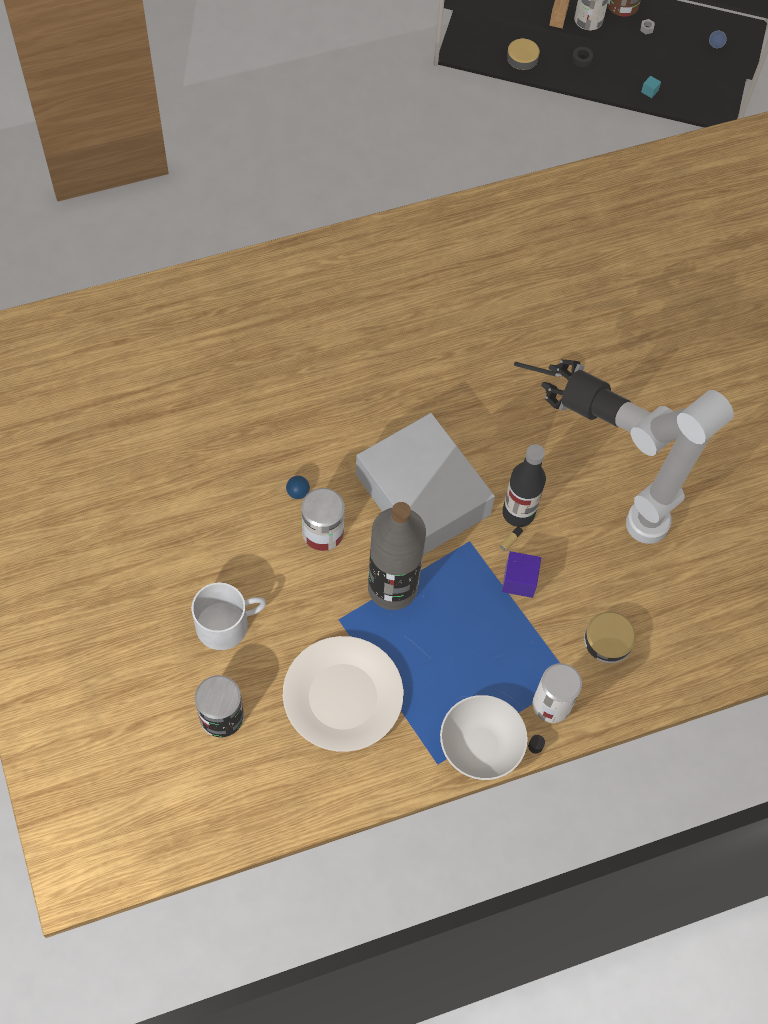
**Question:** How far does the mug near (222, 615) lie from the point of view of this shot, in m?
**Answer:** 2.51

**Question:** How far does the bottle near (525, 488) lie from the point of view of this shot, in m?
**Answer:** 2.48

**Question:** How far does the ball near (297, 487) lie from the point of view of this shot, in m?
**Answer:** 2.58

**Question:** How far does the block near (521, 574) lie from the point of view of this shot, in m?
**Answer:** 2.51

